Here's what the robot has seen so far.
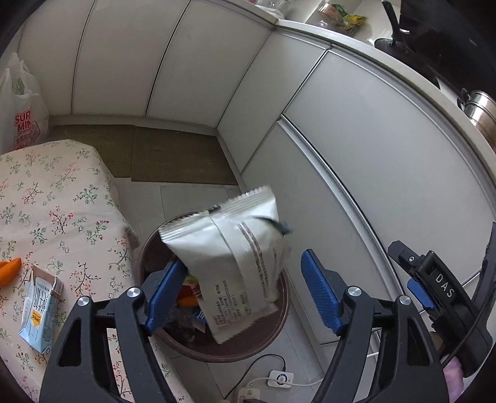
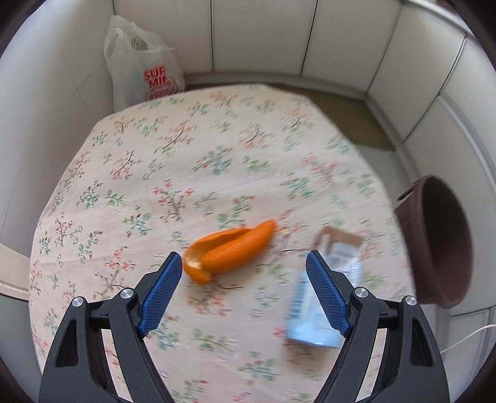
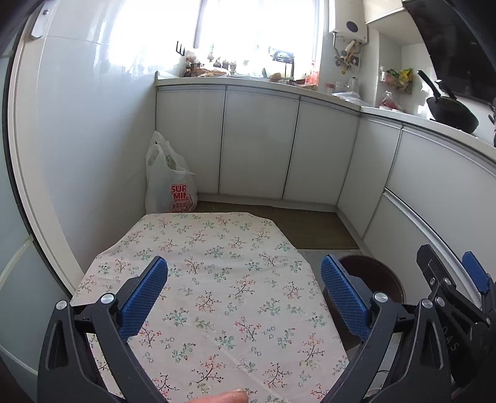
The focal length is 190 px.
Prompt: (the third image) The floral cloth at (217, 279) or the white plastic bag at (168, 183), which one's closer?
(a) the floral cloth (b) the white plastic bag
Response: a

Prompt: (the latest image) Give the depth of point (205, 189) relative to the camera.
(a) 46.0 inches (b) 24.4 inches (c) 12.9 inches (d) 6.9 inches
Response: a

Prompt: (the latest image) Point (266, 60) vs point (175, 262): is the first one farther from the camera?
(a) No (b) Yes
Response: b

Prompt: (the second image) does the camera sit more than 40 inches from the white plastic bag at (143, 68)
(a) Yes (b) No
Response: b

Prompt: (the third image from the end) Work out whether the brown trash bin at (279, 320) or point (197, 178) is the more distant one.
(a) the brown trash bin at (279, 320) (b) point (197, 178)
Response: b

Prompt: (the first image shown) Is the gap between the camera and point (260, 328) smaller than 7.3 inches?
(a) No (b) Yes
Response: a

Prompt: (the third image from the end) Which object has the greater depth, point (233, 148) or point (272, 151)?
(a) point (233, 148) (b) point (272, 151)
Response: a

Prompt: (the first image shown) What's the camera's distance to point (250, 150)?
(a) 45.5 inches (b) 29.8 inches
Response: b

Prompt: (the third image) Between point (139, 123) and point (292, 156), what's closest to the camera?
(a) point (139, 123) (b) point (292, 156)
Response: a

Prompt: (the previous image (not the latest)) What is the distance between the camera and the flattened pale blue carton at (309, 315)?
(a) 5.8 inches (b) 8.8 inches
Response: a

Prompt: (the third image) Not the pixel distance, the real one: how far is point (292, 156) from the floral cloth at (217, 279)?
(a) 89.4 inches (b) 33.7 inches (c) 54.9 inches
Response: b

